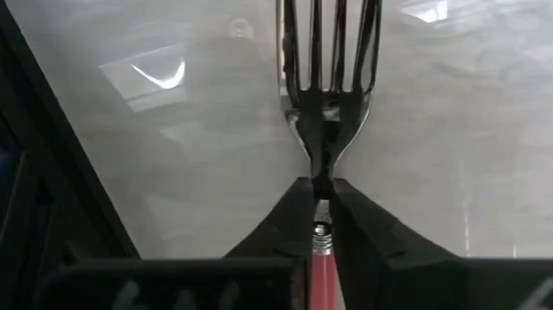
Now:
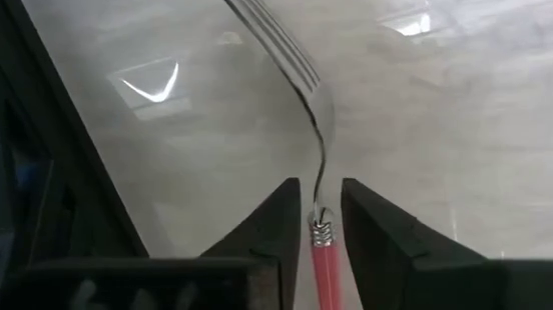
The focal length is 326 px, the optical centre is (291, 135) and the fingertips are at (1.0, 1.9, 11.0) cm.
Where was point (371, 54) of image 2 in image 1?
[393, 40]
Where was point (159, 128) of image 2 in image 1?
[155, 120]
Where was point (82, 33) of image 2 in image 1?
[57, 6]
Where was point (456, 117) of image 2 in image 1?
[486, 113]
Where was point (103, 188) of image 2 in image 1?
[87, 183]
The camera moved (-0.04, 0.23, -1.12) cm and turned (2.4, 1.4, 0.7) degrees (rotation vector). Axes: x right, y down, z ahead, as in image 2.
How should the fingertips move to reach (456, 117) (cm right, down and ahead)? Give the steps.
Same point in image 1: (486, 113)
Lens distortion: small
Corrected for the turn = (486, 113) rotated by (-2.4, -1.4, -0.7) degrees = (475, 125)
Parallax in x = 475 − 456 = 19 px
Pixels from centre = 475 − 291 = 184 px
Depth = (focal length × move right − pixels from centre × move ahead) / parallax = (326 × (-0.04) − 184 × (-1.12)) / 19 = (-13.04 − (-206.08)) / 19 = 193.04 / 19 = 10.2 cm
Right of the camera = (x − centre x) × depth / focal length = (456 − 291) × 10.2 / 326 = 5.2 cm
Down from the camera = (y − centre y) × depth / focal length = (117 − 135) × 10.2 / 326 = -0.6 cm
From the fingertips = (right, down, depth) − fingertips = (5.2, -0.6, 10.2) − (1.0, 1.9, 11.0) = (4.2, -2.5, -0.8) cm
Would the fingertips close on that exact spot? no
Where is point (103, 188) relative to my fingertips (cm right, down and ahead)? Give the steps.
Same point in image 1: (87, 183)
Lens distortion: small
Corrected for the turn = (87, 183) rotated by (-2.4, -1.4, -0.7) degrees = (75, 201)
Parallax in x = 75 − 103 = -28 px
Pixels from centre = 75 − 291 = -216 px
Depth = (focal length × move right − pixels from centre × move ahead) / parallax = (326 × (-0.04) − (-216) × (-1.12)) / (-28) = (-13.04 − 241.92) / (-28) = -254.96 / (-28) = 9.1 cm
Right of the camera = (x − centre x) × depth / focal length = (103 − 291) × 9.1 / 326 = -5.2 cm
Down from the camera = (y − centre y) × depth / focal length = (188 − 135) × 9.1 / 326 = 1.5 cm
From the fingertips = (right, down, depth) − fingertips = (-5.2, 1.5, 9.1) − (1.0, 1.9, 11.0) = (-6.2, -0.4, -1.9) cm
Would the fingertips close on that exact spot? no
